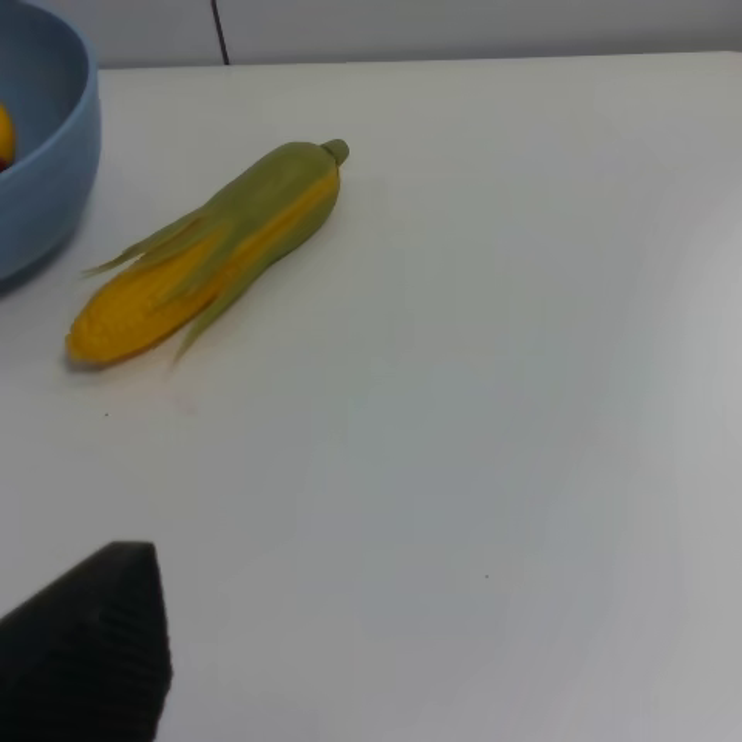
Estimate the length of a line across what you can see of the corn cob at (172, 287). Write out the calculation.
Physical size ≈ 17.2 cm
Opposite edges: (68, 356), (340, 178)
Apparent size = √((340 − 68)² + (356 − 178)²) = 325 px
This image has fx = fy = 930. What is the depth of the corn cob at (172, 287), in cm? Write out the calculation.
Depth = focal length × physical size ÷ apparent size = 930 × 17.2 ÷ 325 = 49.2 cm
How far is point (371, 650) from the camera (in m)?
0.391
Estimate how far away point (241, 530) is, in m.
0.426
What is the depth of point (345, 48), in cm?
64.2
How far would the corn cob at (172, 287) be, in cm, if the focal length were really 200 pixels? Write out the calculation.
Depth = focal length × physical size ÷ apparent size = 200 × 17.2 ÷ 325 = 10.6 cm
